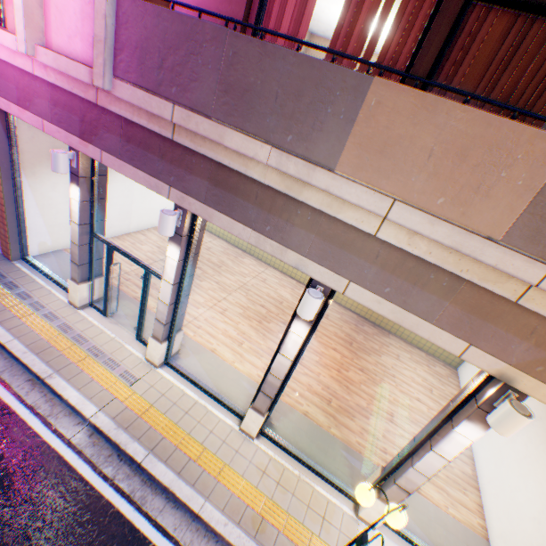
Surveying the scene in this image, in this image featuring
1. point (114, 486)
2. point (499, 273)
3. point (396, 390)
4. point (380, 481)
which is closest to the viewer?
point (499, 273)

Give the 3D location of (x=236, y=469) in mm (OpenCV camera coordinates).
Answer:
(-736, 3972, 5775)

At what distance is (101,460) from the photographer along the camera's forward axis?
534 cm

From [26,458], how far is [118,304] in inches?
163

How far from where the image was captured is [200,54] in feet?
12.7

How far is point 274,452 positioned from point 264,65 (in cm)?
713

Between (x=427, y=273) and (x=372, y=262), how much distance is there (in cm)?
70

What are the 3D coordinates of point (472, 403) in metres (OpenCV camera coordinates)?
(2.93, 1.92, 4.18)

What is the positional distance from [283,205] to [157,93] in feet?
8.53

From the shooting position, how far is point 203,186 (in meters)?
4.79

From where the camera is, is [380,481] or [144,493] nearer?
[144,493]

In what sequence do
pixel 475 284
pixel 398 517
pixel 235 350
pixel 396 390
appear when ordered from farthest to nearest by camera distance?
pixel 396 390 > pixel 235 350 > pixel 398 517 > pixel 475 284

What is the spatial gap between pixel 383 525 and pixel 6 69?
12197 mm

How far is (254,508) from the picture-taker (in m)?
5.33

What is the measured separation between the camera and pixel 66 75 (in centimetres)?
513

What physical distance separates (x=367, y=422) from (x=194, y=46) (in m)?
8.98

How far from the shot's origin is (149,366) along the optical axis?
7.07m

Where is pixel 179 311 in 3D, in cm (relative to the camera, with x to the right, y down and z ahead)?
(-215, 88, 655)

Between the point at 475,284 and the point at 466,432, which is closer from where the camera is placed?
the point at 475,284

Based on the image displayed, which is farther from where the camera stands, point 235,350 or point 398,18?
point 235,350

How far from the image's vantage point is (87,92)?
5041 millimetres

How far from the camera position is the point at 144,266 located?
6.54 m

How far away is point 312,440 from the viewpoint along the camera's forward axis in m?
6.85
